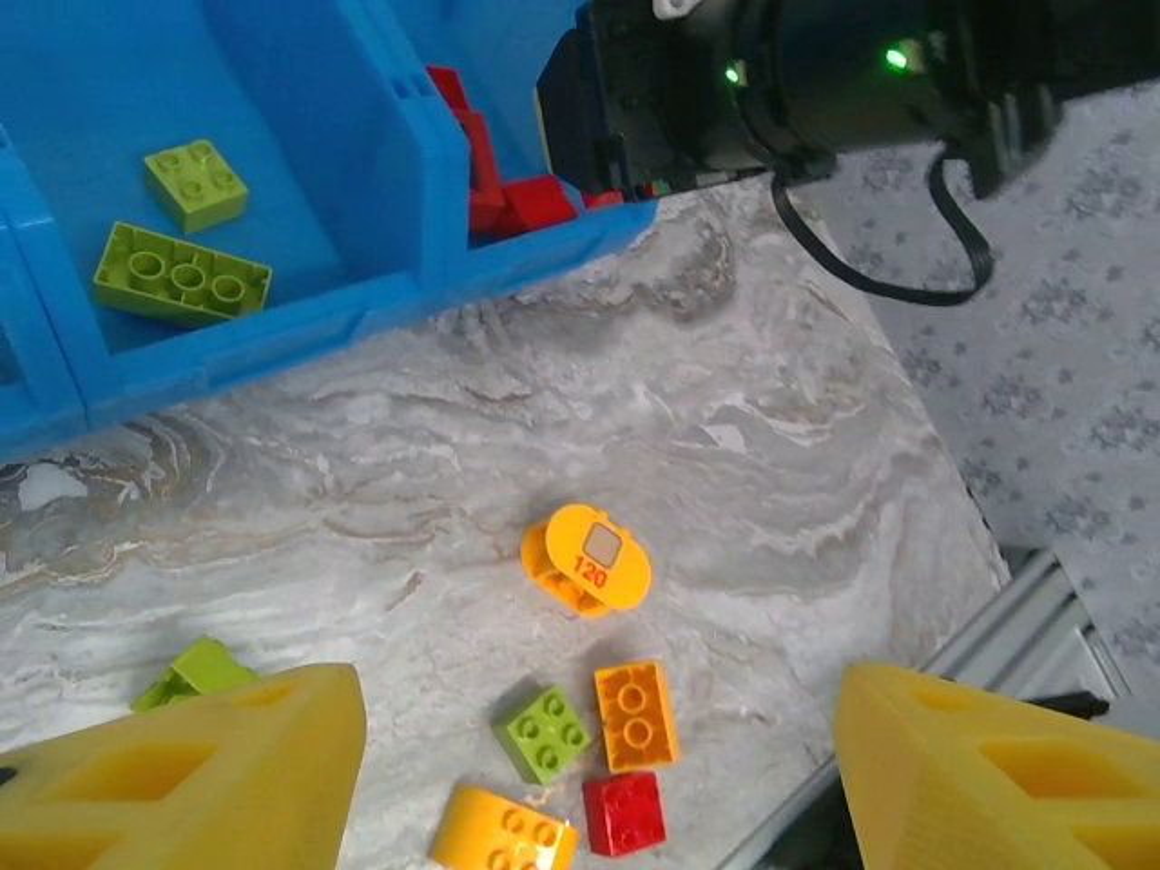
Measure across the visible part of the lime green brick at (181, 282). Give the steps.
Real size ~ 3.6 cm
Opposite edges: (170, 320), (192, 245)
Size in pixels = sqrt((192 - 170)**2 + (320 - 245)**2) = 78 px
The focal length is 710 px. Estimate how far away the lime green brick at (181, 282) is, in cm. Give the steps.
Distance = focal length * real size / size in pixels = 710 * 3.6 / 78 = 32.8 cm
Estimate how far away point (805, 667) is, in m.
0.439
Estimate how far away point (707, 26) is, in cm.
22.3
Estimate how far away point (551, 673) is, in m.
0.356
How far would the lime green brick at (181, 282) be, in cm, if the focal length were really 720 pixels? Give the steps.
Distance = focal length * real size / size in pixels = 720 * 3.6 / 78 = 33.2 cm
